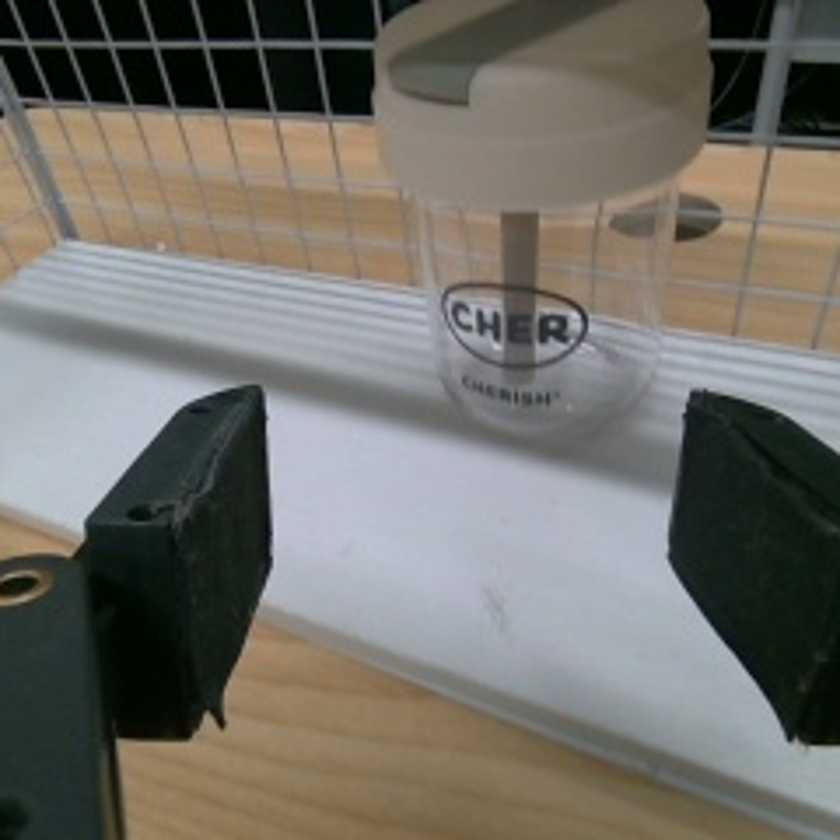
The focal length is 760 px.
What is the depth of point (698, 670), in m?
0.18
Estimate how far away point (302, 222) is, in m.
0.41
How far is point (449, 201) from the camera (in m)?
0.18
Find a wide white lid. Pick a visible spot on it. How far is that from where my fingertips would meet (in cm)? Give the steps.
Where the fingertips would meet: pixel (471, 464), depth ≈ 11.2 cm
Wide white lid: pixel (544, 96), depth ≈ 16.0 cm
Forward = object depth - fingertip depth = 16.0 - 11.2 = 4.8 cm
Right of the fingertips ≈ 1.9 cm
Down from the fingertips ≈ -7.5 cm
Straight-line distance = √(forward² + right² + down²) = √(4.8² + 1.9² + (-7.5)²) = 9.1 cm
